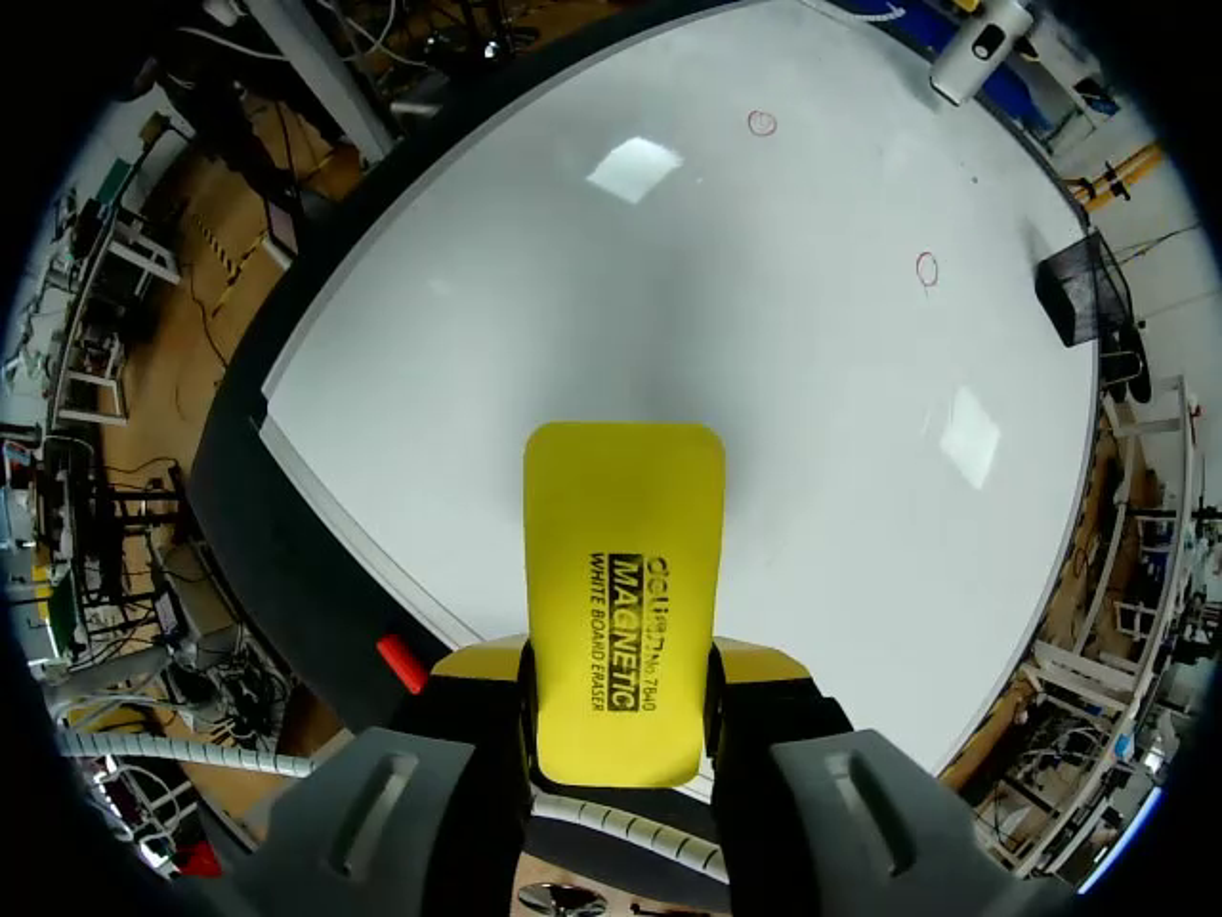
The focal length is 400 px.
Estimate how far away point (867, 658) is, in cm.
18.3
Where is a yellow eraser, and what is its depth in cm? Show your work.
Location: (625, 497)
Edges: (529, 604), (713, 604)
Apparent size = 713 - 529 = 184 px
Physical size ≈ 4.7 cm
Depth = focal length · physical size / apparent size = 400 · 4.7 / 184 = 10.2 cm
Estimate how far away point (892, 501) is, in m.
0.186
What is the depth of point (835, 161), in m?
0.194
